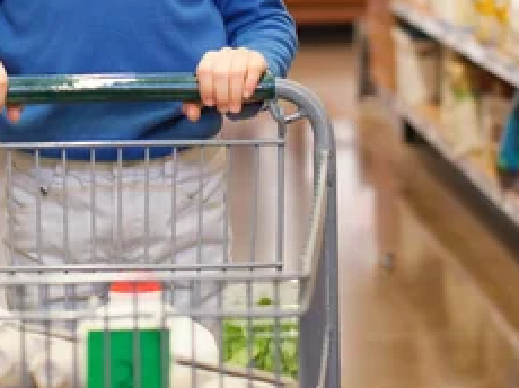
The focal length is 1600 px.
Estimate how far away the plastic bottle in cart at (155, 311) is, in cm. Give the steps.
Edge pixels: (77, 330), (220, 353)
Actual size ~ 14.3 cm
Size in pixels = sqrt((220 - 77)**2 + (353 - 330)**2) = 145 px
Distance = focal length * actual size / size in pixels = 1600 * 14.3 / 145 = 157.8 cm
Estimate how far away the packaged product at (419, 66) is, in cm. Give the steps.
Edge pixels: (405, 28), (412, 106)
Actual size ~ 32.7 cm
Size in pixels = sqrt((412 - 405)**2 + (106 - 28)**2) = 78 px
Distance = focal length * actual size / size in pixels = 1600 * 32.7 / 78 = 670.8 cm
